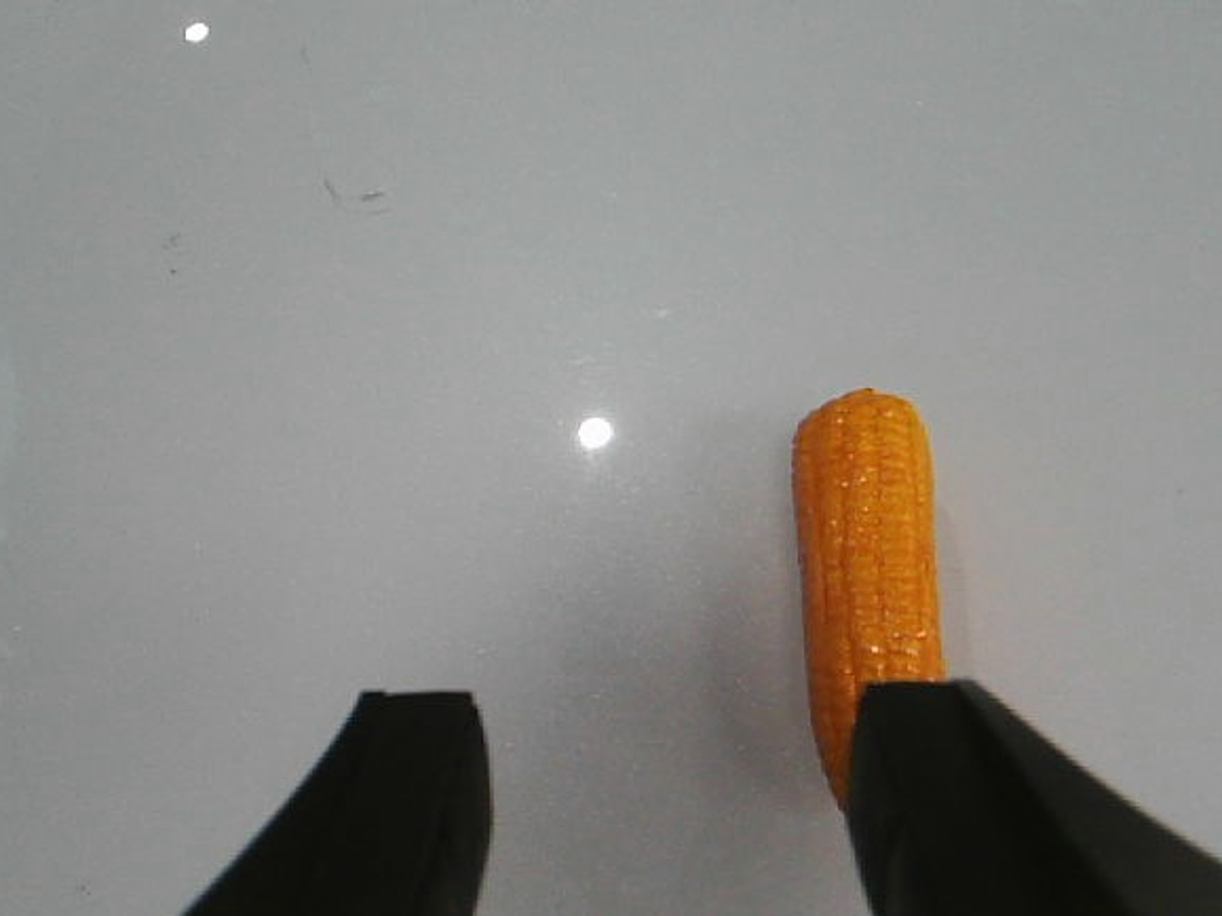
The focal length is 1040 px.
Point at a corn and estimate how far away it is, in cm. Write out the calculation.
Position in the image: (864, 459)
Endpoints: (805, 602), (936, 593)
Size in the image = √((936 - 805)² + (602 - 593)²) = 131 px
Actual size ≈ 3.8 cm
Depth = focal length · actual size / size in the image = 1040 · 3.8 / 131 = 30.2 cm
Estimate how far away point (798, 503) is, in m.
0.331
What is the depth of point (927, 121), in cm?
43.7
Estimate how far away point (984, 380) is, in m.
0.376
